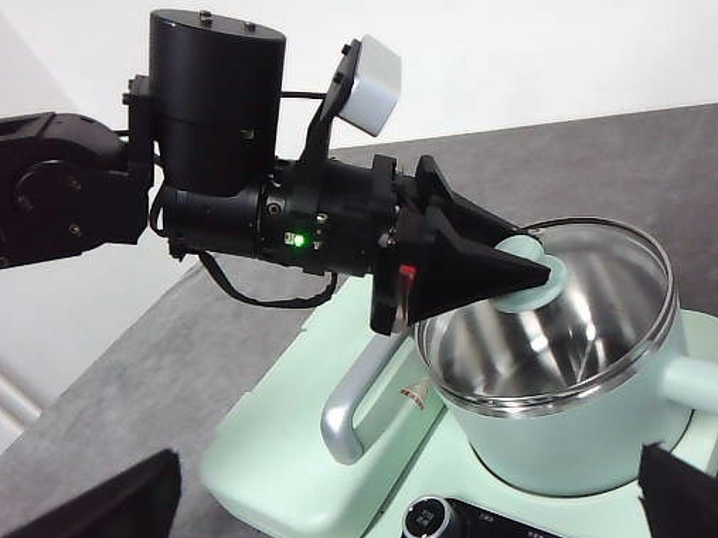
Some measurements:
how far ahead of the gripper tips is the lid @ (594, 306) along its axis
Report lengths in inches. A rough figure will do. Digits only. 9
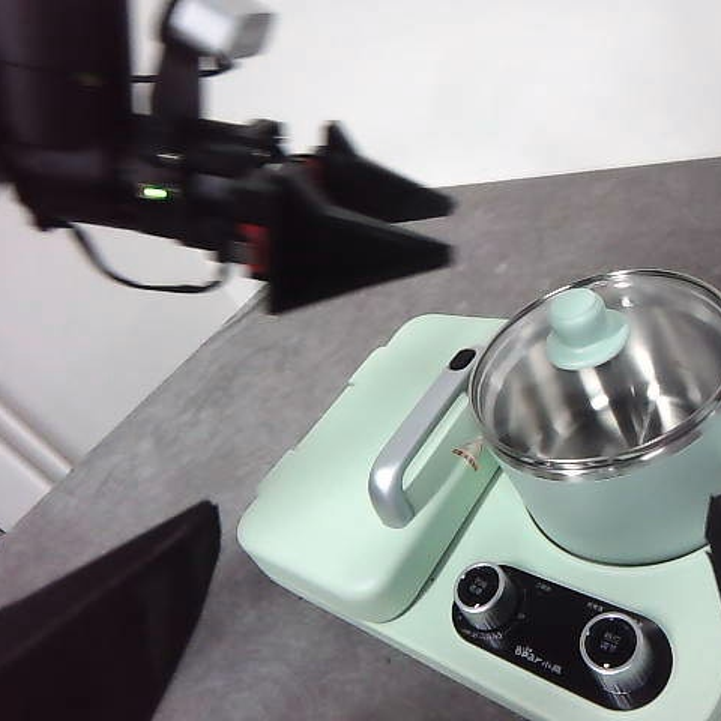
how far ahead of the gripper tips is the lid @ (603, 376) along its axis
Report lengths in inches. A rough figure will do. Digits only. 9
